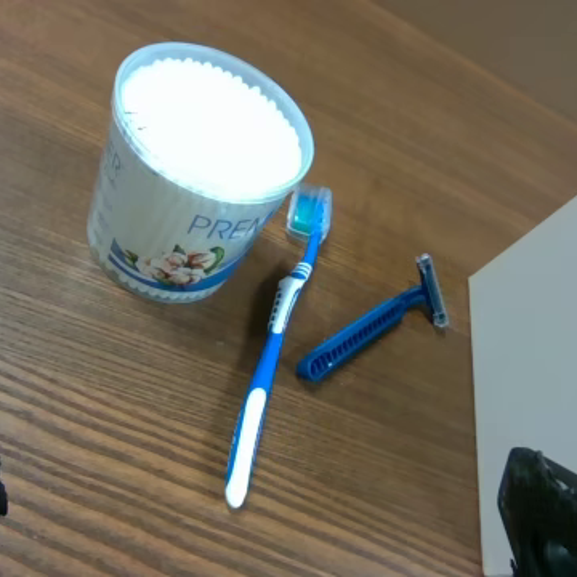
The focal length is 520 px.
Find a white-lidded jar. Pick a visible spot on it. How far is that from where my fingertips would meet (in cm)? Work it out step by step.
Where the fingertips would meet: at (250, 473), depth ≈ 9.5 cm
White-lidded jar: at (173, 226), depth ≈ 19.7 cm
Ahead = object depth - fingertip depth = 19.7 - 9.5 = 10.2 cm
Right of the fingertips ≈ -3.0 cm
Down from the fingertips ≈ -5.7 cm
Straight-line distance = sqrt(ahead^2 + right^2 + down^2) = sqrt(10.2^2 + (-3.0)^2 + (-5.7)^2) = 12.1 cm
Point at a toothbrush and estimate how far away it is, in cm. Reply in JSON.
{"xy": [308, 223], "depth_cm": 29.8}
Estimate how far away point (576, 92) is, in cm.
56.5
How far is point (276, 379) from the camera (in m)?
0.244
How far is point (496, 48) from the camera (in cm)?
54.9
